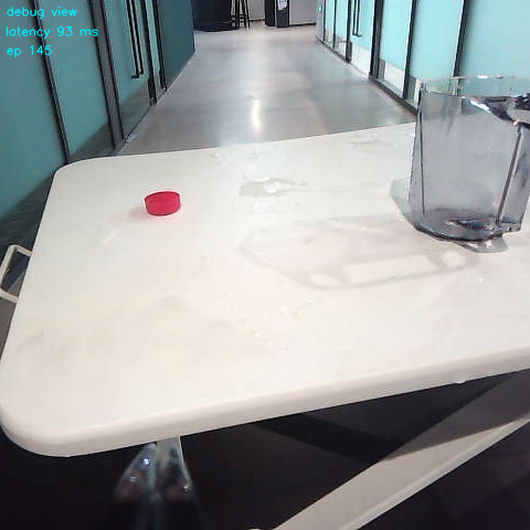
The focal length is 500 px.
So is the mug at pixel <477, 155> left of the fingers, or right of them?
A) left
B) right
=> B) right
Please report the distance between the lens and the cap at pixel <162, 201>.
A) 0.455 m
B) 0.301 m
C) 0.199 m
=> A) 0.455 m
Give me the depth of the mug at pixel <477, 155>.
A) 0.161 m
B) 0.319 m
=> B) 0.319 m
